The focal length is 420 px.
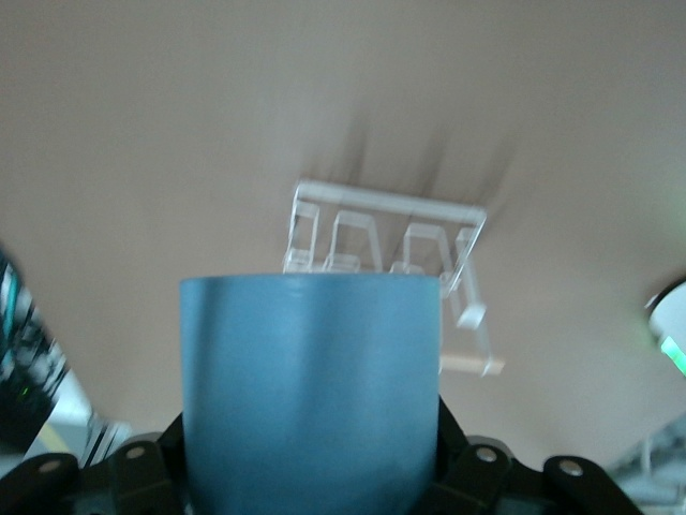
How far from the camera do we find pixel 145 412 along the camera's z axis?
0.90m

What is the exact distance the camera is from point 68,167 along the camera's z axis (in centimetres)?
48.7

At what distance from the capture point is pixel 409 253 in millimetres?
553

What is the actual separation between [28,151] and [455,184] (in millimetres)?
494

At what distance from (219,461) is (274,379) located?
1.14 inches

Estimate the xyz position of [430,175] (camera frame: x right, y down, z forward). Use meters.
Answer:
(0.095, -0.098, 0.471)

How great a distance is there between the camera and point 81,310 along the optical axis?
67.1 cm

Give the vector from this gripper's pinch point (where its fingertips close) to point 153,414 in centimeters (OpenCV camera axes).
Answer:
(-41.3, 27.3, 74.2)

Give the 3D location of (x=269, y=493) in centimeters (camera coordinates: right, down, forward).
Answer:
(-2.0, 6.0, 10.7)

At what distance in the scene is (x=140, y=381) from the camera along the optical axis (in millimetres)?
812

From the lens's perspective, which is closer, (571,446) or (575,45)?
(575,45)

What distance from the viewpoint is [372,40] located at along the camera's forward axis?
1.241ft

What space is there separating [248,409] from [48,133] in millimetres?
498

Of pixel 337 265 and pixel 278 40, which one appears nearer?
pixel 278 40

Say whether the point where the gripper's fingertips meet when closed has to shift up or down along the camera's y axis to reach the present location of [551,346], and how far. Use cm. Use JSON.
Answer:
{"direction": "down", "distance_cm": 7.5}

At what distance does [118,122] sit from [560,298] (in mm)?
611

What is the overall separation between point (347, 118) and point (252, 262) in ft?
0.81

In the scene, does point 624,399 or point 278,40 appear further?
point 624,399

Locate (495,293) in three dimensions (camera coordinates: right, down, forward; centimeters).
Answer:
(21.5, 4.5, 59.7)

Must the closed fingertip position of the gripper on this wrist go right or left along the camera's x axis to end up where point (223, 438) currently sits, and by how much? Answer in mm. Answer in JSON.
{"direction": "left", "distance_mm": 23}

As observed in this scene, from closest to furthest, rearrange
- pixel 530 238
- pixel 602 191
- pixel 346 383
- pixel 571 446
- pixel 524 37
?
1. pixel 346 383
2. pixel 524 37
3. pixel 602 191
4. pixel 530 238
5. pixel 571 446

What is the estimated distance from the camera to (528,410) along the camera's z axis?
0.82 meters

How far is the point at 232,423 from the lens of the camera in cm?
11.1

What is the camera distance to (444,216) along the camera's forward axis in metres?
0.51

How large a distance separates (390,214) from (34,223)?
1.547 ft

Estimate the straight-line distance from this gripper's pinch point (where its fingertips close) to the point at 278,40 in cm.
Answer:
34.9

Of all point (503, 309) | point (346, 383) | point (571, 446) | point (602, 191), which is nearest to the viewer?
point (346, 383)
